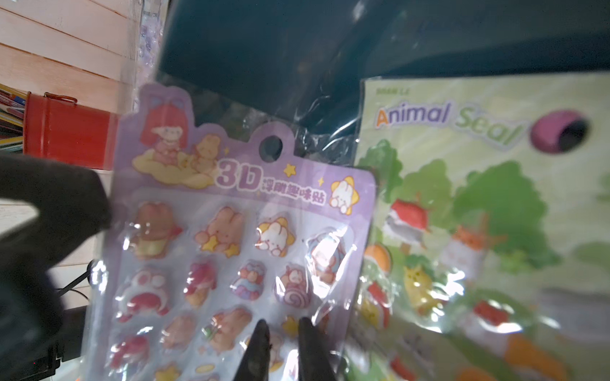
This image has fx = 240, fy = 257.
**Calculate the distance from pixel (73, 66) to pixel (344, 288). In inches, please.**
Best guess: 23.7 inches.

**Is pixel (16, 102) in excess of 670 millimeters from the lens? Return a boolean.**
False

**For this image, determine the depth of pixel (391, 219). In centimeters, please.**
Around 8.4 centimeters.

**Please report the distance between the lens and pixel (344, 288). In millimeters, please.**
Approximately 92 millimeters.

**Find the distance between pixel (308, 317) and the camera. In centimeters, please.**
Somewhere near 9.0 centimeters.

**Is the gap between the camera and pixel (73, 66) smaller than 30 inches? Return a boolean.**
True

